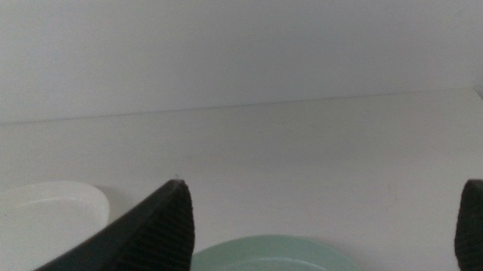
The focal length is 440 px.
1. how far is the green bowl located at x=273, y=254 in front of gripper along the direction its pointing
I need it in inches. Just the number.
7.5
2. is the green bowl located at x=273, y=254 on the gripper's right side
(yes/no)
no
